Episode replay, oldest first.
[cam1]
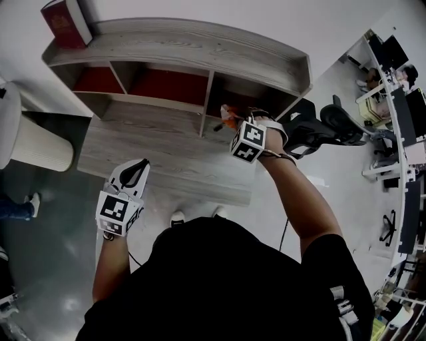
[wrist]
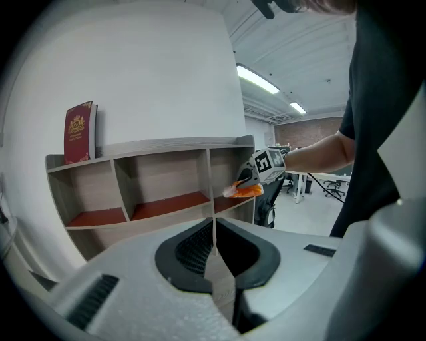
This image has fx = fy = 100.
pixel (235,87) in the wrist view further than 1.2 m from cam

no

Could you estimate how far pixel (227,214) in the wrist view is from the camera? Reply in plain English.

Somewhere near 0.613 m.

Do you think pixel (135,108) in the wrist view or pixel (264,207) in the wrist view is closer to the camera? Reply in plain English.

Pixel (135,108) in the wrist view sits closer.

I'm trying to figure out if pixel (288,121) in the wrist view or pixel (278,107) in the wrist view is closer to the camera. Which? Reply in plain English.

Pixel (278,107) in the wrist view is in front.

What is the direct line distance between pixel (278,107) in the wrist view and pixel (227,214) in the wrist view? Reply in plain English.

About 4.381 m.

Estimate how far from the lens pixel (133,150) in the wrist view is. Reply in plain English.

Roughly 0.339 m from the viewpoint.

